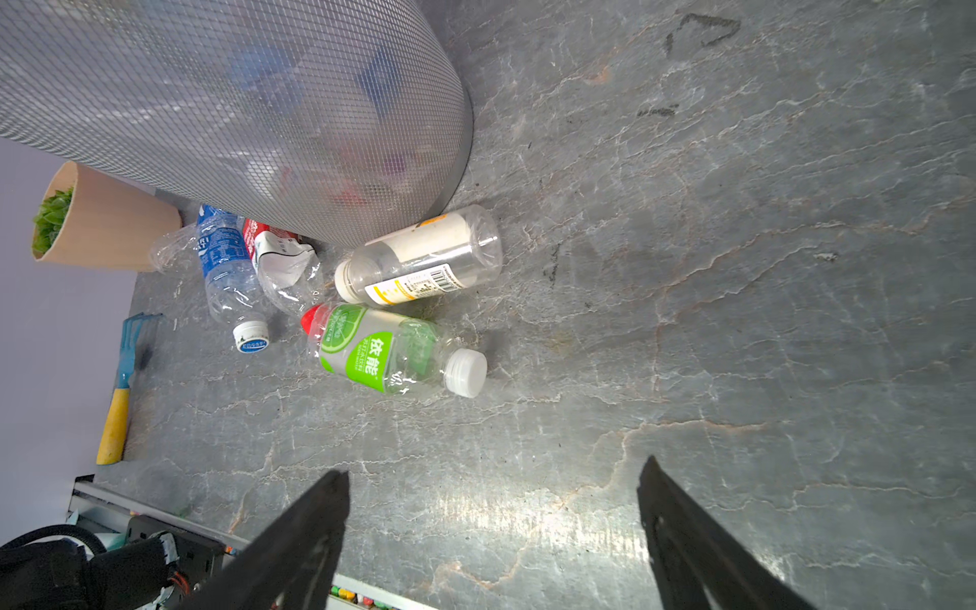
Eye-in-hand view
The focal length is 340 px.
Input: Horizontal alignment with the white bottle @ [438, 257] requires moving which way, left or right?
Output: Left.
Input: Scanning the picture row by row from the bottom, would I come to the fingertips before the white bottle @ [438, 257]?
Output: Yes.
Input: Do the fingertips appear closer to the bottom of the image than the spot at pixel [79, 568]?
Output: No.
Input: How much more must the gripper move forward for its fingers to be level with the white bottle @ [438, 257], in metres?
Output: 0.18 m.
